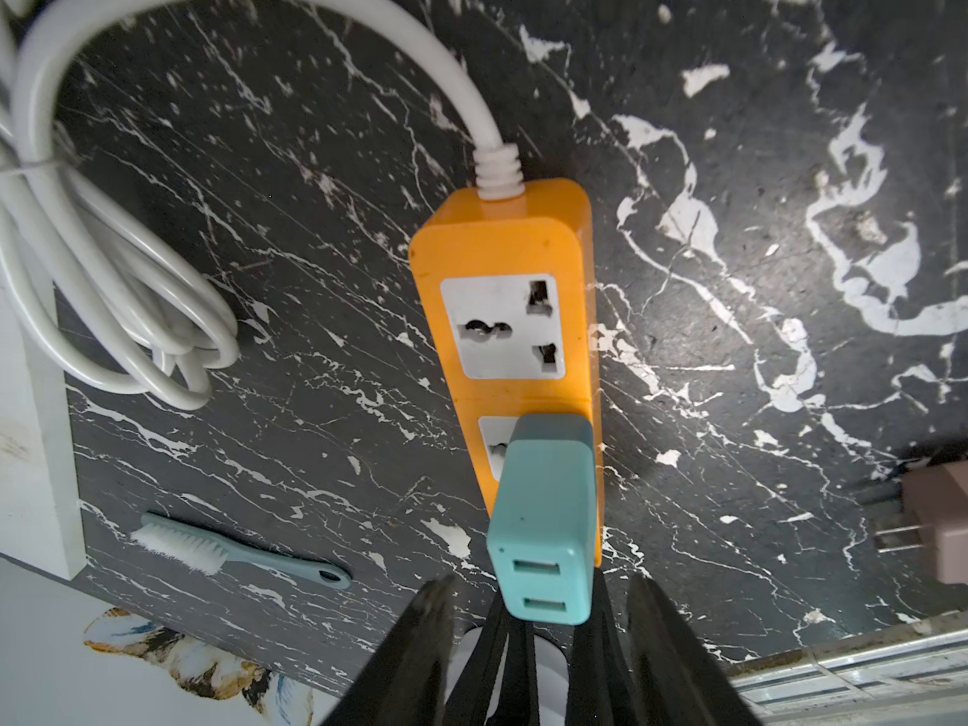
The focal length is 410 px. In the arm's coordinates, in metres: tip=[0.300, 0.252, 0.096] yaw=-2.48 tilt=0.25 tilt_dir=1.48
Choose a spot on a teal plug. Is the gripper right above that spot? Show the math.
Teal plug: pixel (540, 538)
Going straight down, the gripper lands at: (582, 367)
Offset right in the picture ≈ -0.002 m
Offset up in the picture ≈ 0.005 m (as if seen from straight overhead; perspective puts the point's pixel below the landing spot)
Picture right, in the arm's axes = (cos(yaw), sin(yaw)) = (cos(-2.48), sin(-2.48)) = (-0.789, -0.614)
Picture up, in the arm's axes = (-sin(yaw), cos(yaw)) = (0.614, -0.789)
Move = offset right × picture right + offset up × picture up = -0.002 × (-0.789, -0.614) + 0.005 × (0.614, -0.789) = (0.005, -0.003) m
Goal = tip + move = (0.300, 0.252) + (0.005, -0.003) = (0.305, 0.249) m
Distance to move = √(0.005² + (-0.003)²) = 0.006 m
Lined up (within 0.02 m)? 0.006 < 0.02, so yes
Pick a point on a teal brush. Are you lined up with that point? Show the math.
Teal brush: pixel (177, 540)
Going straight down, the gripper lands at: (582, 367)
Offset right in the picture ≈ -0.282 m
Offset up in the picture ≈ -0.176 m
Picture right, in the arm's axes = (cos(yaw), sin(yaw)) = (cos(-2.48), sin(-2.48)) = (-0.789, -0.614)
Picture up, in the arm's axes = (-sin(yaw), cos(yaw)) = (0.614, -0.789)
Move = offset right × picture right + offset up × picture up = -0.282 × (-0.789, -0.614) + (-0.176) × (0.614, -0.789) = (0.114, 0.312) m
Goal = tip + move = (0.300, 0.252) + (0.114, 0.312) = (0.414, 0.564) m
Distance to move = √(0.114² + 0.312²) = 0.332 m
Lined up (within 0.02 m)? 0.332 ≥ 0.02, so no
